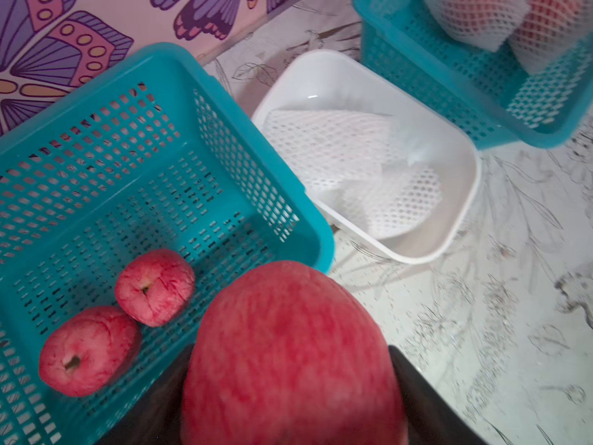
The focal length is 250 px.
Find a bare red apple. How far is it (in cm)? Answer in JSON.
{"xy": [90, 351], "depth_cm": 21.6}
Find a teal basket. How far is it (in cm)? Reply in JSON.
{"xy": [144, 165], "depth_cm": 30.8}
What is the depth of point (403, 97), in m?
0.289
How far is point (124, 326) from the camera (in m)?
0.242
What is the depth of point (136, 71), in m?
0.234
